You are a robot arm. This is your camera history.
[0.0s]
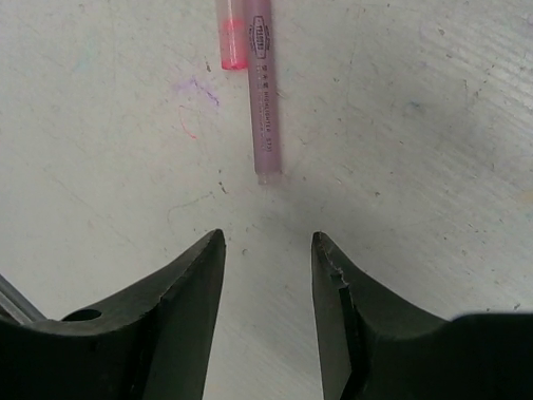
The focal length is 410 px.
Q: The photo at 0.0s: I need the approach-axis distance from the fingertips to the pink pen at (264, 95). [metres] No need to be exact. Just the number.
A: 0.06
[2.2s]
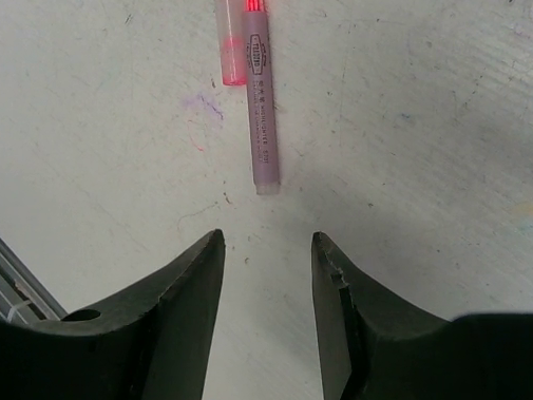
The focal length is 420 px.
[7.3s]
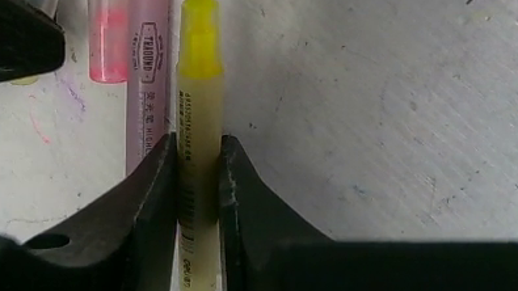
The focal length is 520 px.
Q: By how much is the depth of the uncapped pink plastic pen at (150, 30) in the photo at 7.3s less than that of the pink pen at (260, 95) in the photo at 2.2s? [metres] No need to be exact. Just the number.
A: 0.04
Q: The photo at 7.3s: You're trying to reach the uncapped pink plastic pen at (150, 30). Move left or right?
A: left
